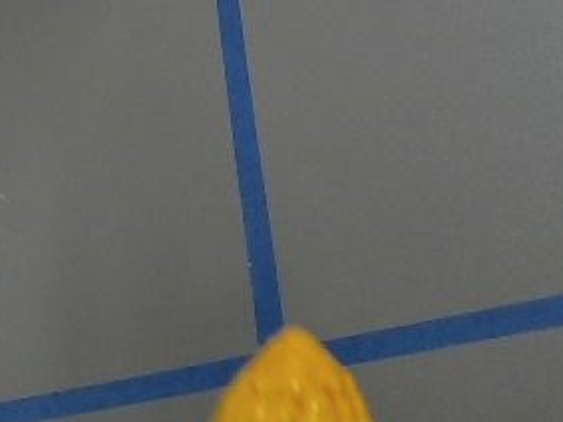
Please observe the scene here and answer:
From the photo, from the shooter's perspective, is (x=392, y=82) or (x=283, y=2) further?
(x=283, y=2)

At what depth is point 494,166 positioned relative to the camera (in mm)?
331

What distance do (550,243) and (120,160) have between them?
0.171 meters

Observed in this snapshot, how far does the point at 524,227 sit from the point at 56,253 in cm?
17.9

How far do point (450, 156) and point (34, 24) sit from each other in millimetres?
210

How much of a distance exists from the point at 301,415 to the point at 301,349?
0.65 inches

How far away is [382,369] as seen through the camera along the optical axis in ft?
1.015

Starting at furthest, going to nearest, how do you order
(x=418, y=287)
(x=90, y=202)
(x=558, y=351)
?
(x=90, y=202)
(x=418, y=287)
(x=558, y=351)

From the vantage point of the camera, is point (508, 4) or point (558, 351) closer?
point (558, 351)

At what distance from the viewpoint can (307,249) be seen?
1.103ft

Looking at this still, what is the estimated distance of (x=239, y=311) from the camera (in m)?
0.332

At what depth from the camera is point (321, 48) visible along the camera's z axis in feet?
1.226

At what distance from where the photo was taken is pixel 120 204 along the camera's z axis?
0.368 m

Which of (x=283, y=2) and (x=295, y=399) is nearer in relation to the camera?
(x=295, y=399)

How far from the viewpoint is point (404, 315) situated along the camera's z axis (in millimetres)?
316

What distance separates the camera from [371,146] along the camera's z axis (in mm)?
348

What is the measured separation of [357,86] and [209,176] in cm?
6.7

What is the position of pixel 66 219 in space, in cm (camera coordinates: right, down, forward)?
(-8.8, 0.4, 37.2)

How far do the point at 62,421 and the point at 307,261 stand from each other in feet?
0.353

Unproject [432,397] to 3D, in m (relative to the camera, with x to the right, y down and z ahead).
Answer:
(0.048, 0.060, 0.302)

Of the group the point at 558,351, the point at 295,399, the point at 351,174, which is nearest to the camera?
the point at 295,399

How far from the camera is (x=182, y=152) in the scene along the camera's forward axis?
14.60 inches

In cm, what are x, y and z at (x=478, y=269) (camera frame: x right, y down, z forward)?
(6.5, 2.0, 31.6)
